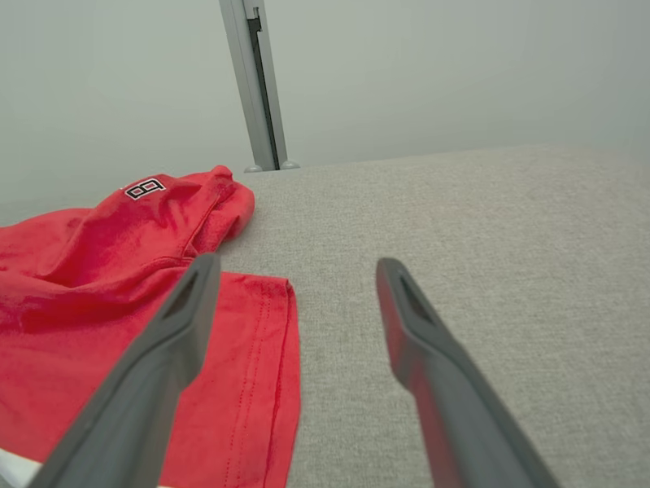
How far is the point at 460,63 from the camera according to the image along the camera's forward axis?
2.078ft

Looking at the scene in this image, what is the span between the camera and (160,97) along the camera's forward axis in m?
0.674

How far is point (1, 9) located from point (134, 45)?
219 millimetres

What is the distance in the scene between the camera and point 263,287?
0.250 meters

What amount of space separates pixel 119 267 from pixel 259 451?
163 mm

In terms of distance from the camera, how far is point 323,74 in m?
0.651

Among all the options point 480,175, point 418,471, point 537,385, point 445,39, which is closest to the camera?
point 418,471

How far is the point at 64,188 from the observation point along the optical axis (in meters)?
0.779

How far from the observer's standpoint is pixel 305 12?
0.601 metres

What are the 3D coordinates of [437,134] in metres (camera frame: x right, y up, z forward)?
(0.192, 0.190, 0.702)

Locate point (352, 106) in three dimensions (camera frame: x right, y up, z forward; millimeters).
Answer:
(46, 232, 679)

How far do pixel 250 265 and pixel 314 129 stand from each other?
0.466 meters

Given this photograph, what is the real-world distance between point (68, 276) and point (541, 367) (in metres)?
0.292

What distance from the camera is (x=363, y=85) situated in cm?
65.9

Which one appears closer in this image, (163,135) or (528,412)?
(528,412)

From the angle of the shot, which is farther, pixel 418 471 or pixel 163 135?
pixel 163 135

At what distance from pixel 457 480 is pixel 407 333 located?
0.096ft

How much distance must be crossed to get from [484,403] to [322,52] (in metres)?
0.652

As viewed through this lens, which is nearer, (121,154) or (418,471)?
(418,471)

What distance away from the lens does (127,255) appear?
0.899ft

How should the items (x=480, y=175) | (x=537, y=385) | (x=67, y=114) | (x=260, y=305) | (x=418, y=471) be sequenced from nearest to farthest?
(x=418, y=471) → (x=537, y=385) → (x=260, y=305) → (x=480, y=175) → (x=67, y=114)

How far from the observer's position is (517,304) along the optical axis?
9.79 inches

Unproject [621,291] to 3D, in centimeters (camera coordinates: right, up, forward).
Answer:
(18.3, -2.9, 25.2)
